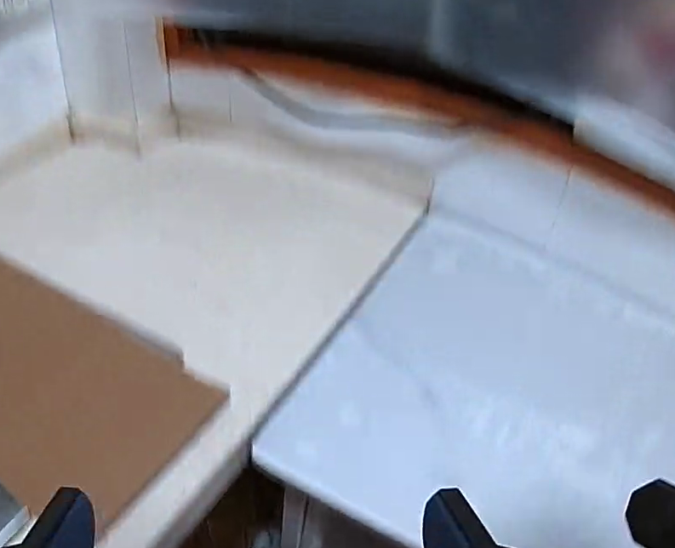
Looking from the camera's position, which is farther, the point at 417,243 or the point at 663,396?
the point at 417,243

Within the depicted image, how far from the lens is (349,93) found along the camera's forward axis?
61.3 centimetres

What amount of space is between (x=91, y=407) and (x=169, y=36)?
0.55 metres

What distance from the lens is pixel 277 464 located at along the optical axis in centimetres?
35.7

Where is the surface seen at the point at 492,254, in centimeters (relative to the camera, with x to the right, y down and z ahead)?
(17.8, -2.6, 58.7)

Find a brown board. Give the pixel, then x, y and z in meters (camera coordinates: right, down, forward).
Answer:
[33, 354], at (-0.264, 0.064, 0.399)

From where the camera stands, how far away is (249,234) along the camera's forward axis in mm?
568

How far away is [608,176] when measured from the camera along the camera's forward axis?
1.676 feet

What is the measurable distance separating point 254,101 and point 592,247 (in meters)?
0.46

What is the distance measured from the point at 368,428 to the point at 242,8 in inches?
17.33

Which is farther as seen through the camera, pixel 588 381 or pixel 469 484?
pixel 588 381

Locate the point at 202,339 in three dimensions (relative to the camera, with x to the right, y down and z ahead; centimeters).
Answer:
(-11.7, 5.6, 44.0)

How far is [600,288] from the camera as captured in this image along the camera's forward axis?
0.56 m

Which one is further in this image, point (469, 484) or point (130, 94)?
point (130, 94)

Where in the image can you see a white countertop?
(220, 227)

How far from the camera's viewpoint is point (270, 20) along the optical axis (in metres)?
0.51

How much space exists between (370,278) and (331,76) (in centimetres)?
26.3

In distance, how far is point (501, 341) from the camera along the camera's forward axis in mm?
478

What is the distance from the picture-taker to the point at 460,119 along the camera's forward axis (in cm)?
56.3
